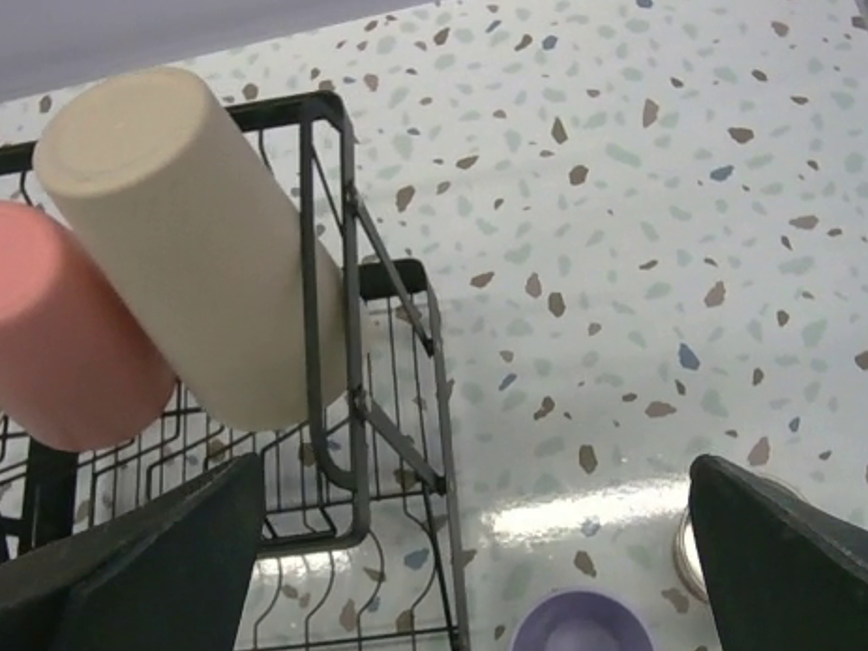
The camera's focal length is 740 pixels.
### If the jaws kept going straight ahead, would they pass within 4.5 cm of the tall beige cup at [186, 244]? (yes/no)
no

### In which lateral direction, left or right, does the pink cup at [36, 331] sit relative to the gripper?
I'd say left.

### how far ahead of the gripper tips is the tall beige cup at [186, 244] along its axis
Looks like 10.7 cm.

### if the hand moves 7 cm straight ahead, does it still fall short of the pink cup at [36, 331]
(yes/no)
yes

